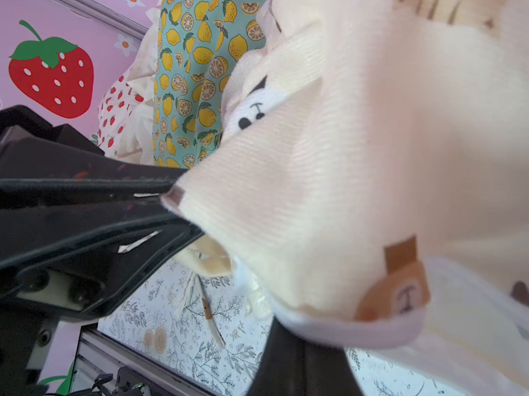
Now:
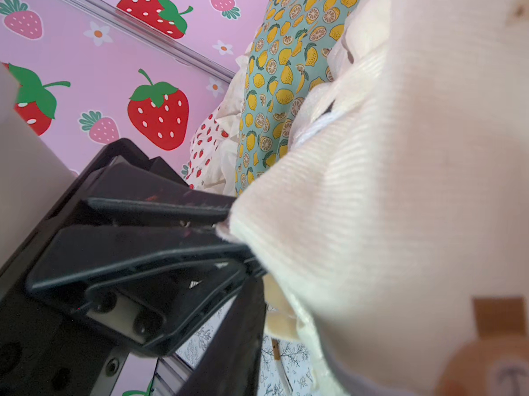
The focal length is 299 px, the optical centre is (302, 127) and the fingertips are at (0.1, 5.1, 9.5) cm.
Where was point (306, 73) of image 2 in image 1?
[225, 30]
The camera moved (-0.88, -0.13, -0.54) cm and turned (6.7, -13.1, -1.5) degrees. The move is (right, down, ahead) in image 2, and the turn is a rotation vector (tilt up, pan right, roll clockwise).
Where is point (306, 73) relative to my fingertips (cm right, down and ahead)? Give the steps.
In image 1: (225, 30)
Lens distortion: small
Corrected for the turn = (225, 30) rotated by (-6.7, 13.1, 1.5) degrees = (298, 69)
Parallax in x = 298 - 306 = -8 px, too small to triangulate
Depth by eye ≈ 33.5 cm
Right of the camera ≈ 0.5 cm
Down from the camera ≈ -5.7 cm
From the fingertips = (right, down, depth) - fingertips = (0.5, -5.7, 33.5) - (0.1, 5.1, 9.5) = (0.4, -10.8, 24.0) cm
Between the fingers? no
